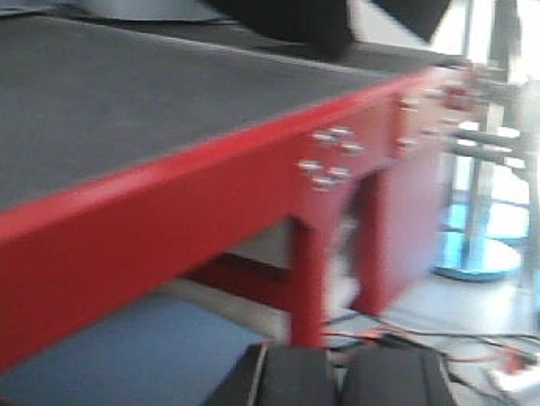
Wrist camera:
Could you estimate how far the surface at 343,182 is from the camera? Roughly is fine. Reply in plain English. Answer: Its depth is about 926 mm.
Please tell me the depth of the surface at 238,195 as seen from the camera. Roughly is fine. Reply in plain English. Answer: It's about 746 mm away.
I'm trying to tell which is farther from the camera, the surface at 500,292 or the surface at 349,71. Reply in plain English. Answer: The surface at 500,292, by depth.
Check which of the surface at 33,221 and the surface at 360,129 is farther from the camera. Reply in plain English. Answer: The more distant is the surface at 360,129.
What's the distance from my viewpoint to the surface at 280,209? Roughly is fine. Reply in plain English. Answer: It's 810 mm away.
Distance between the surface at 280,209 and the surface at 360,129 please
Roughly is fine. Reply in plain English. Answer: About 194 mm, straight-line.
distance the surface at 238,195 and the surface at 33,221
Roughly is fine. Reply in plain English. Answer: Close to 242 mm.
